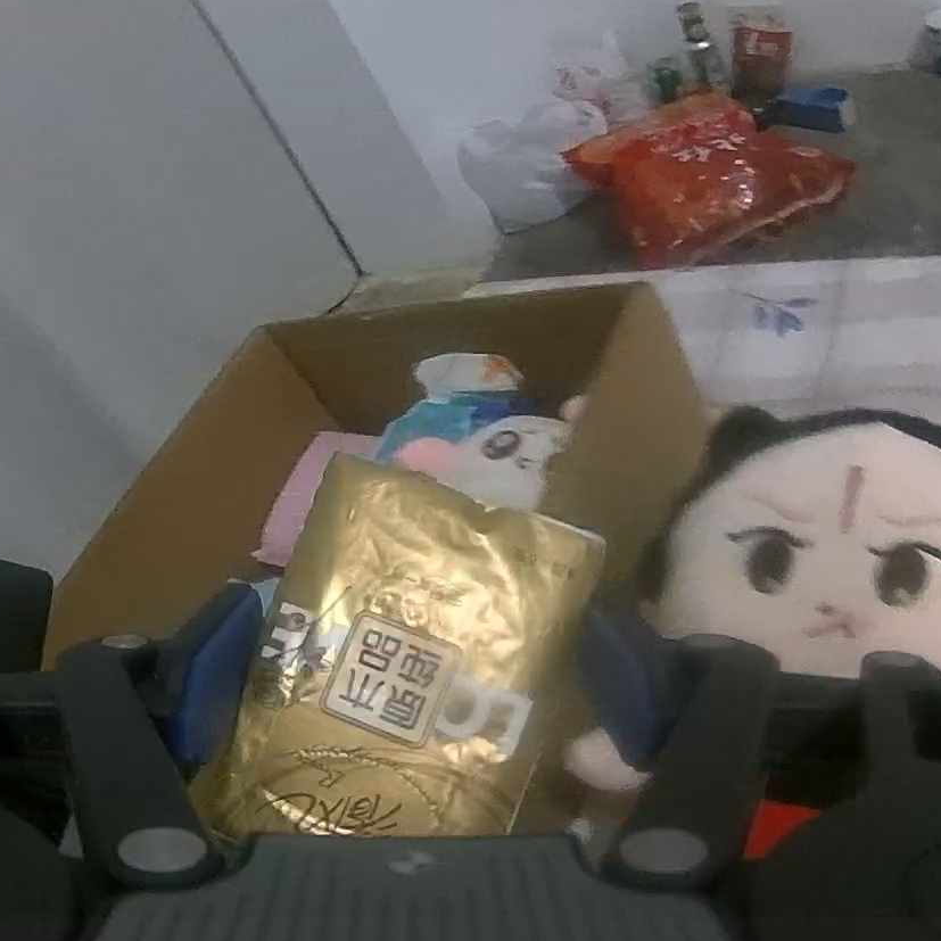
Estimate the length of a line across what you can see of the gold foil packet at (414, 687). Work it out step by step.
Actual size ~ 4.1 cm
Endpoints: (264, 625), (547, 742)
Size in the image = sqrt((547 - 264)**2 + (742 - 625)**2) = 306 px
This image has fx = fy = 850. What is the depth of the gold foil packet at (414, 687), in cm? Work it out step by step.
Distance from the camera = focal length * actual size / size in the image = 850 * 4.1 / 306 = 11.4 cm
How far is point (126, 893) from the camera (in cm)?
5.1
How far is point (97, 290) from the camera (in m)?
1.328
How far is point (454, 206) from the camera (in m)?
1.568
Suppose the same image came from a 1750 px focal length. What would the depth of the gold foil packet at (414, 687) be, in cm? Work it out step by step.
Distance from the camera = focal length * actual size / size in the image = 1750 * 4.1 / 306 = 23.4 cm
